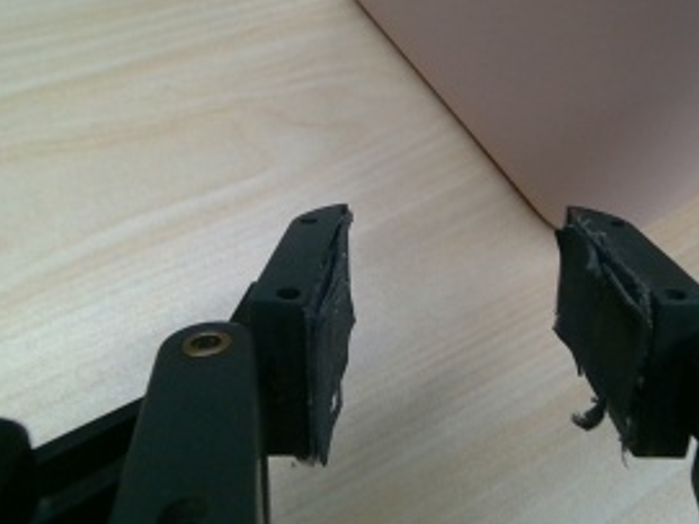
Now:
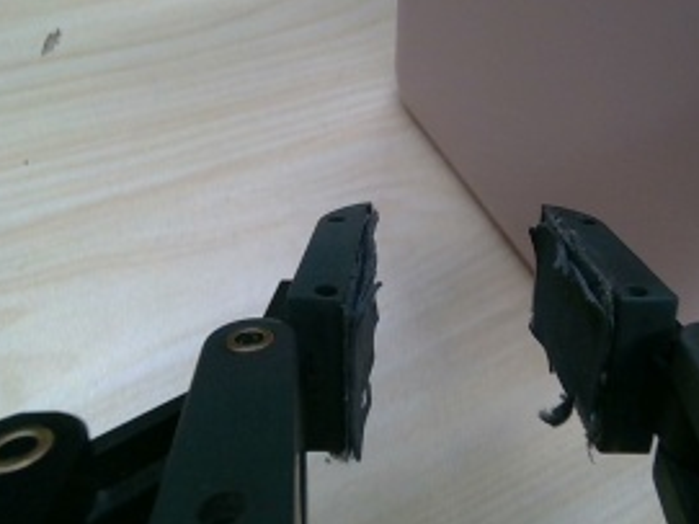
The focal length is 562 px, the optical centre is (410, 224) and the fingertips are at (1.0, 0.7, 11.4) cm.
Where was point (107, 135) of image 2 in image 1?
[34, 25]
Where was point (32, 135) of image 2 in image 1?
out of view
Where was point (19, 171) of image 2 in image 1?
out of view
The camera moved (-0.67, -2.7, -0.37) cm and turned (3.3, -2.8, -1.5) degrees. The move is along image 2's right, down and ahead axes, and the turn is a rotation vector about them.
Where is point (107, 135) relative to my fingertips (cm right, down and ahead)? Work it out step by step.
Match in image 1: (34, 25)
Lens distortion: small
Without the rotation = (34, 25) rotated by (-3.3, 2.8, 1.5) degrees = (84, 57)
Shift in y = 57 - 135 = -78 px
Pixels from centre = 57 - 224 = -167 px
Depth = (focal length * move down - pixels from centre * move ahead) / shift = (562 * (-2.7) - (-167) * (-0.37)) / (-78) = (-1517.4 - 61.79) / (-78) = -1579.19 / (-78) = 20.2 cm
Right of the camera: about -11.0 cm
Down from the camera: about -3.3 cm
From the fingertips = (right, down, depth) - fingertips = (-11.0, -3.3, 20.2) - (1.0, 0.7, 11.4) = (-12.0, -4.0, 8.8) cm
Between the fingers? no
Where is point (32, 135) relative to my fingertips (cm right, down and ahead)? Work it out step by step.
Match in image 1: out of view, so can't triangulate
Depth: about 19.9 cm
Right of the camera = (x - centre x) * depth / focal length = (32 - 410) * 19.9 / 562 = -13.4 cm
Down from the camera = (y - centre y) * depth / focal length = (135 - 224) * 19.9 / 562 = -3.2 cm
From the fingertips = (right, down, depth) - fingertips = (-13.4, -3.2, 19.9) - (1.0, 0.7, 11.4) = (-14.4, -3.9, 8.5) cm
Between the fingers? no
